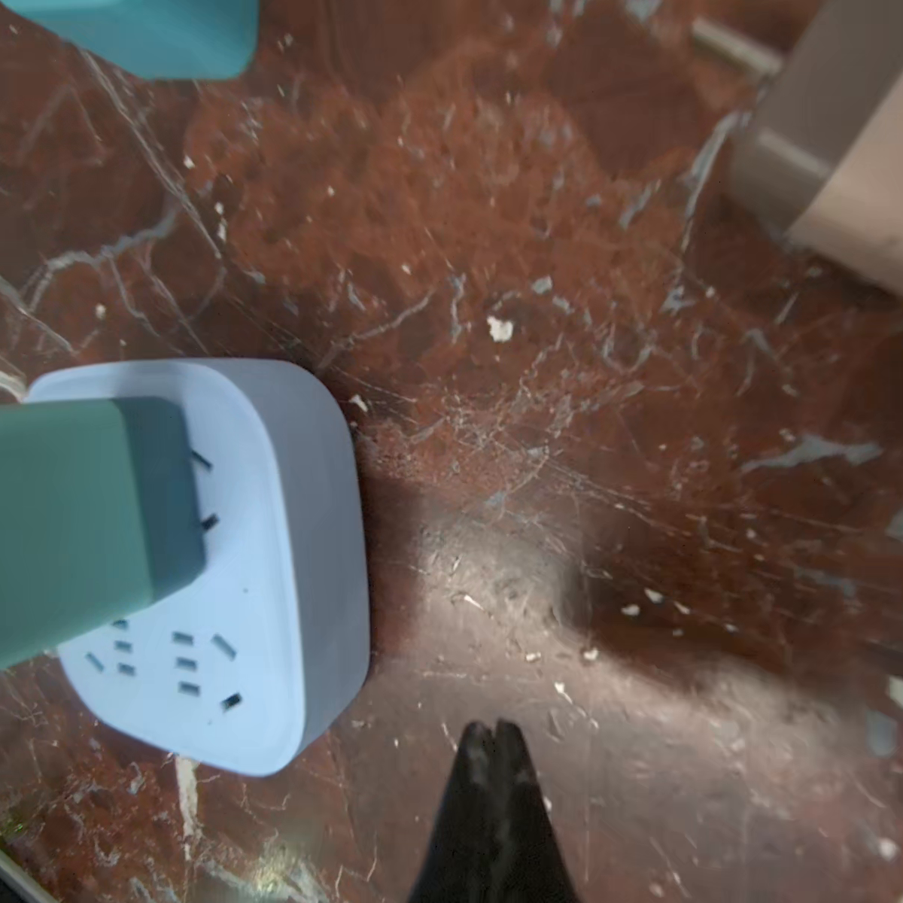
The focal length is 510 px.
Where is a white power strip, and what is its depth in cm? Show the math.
Position in the image: (230, 672)
Edges: (181, 360), (234, 770)
Apparent size = √((234 - 181)² + (770 - 360)²) = 413 px
True size ≈ 9.5 cm
Distance from the camera = focal length × true size / apparent size = 510 × 9.5 / 413 = 11.7 cm
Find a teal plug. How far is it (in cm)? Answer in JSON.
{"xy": [19, 524], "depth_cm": 8.6}
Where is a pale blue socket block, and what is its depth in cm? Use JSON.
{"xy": [170, 39], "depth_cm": 11.5}
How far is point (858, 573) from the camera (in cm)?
9.6
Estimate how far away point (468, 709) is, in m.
0.135
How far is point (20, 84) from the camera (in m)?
0.162
